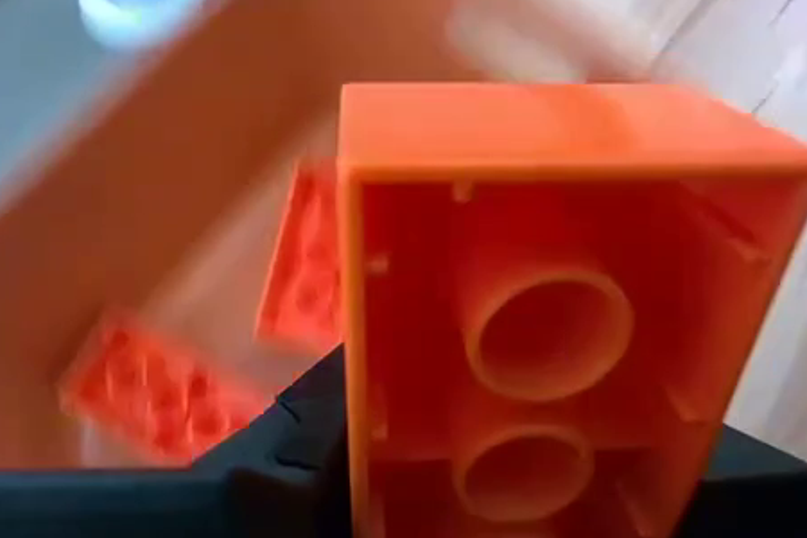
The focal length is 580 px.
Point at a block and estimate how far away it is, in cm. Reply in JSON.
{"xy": [574, 216], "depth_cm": 4.9}
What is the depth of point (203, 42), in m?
0.174
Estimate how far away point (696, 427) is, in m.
0.053
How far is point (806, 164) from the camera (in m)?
0.043
